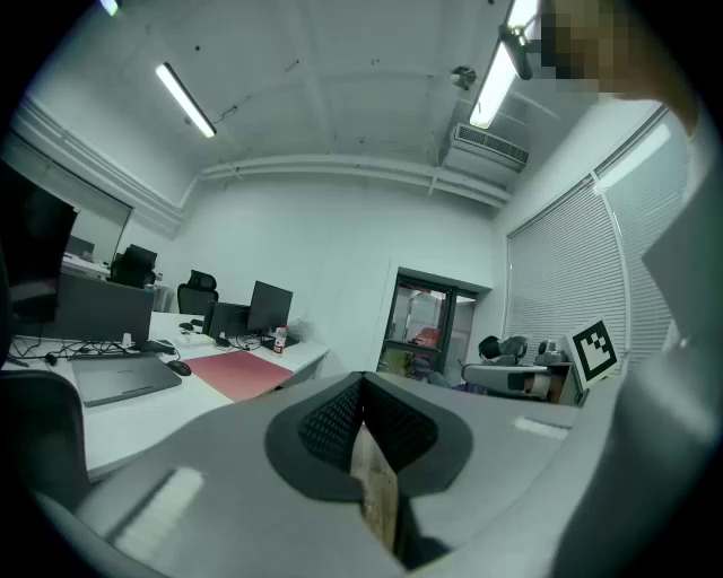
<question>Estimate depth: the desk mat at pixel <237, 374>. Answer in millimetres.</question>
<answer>642 millimetres</answer>
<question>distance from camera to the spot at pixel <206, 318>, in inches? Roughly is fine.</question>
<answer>33 inches</answer>
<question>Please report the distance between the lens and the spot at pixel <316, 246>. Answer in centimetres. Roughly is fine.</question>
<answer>204 centimetres</answer>
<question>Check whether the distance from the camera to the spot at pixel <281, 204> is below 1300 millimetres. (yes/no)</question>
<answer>No</answer>
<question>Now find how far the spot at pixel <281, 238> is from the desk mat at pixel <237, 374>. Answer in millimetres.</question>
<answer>1872 millimetres</answer>
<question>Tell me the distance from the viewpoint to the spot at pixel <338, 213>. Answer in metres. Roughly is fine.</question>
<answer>2.11 metres</answer>
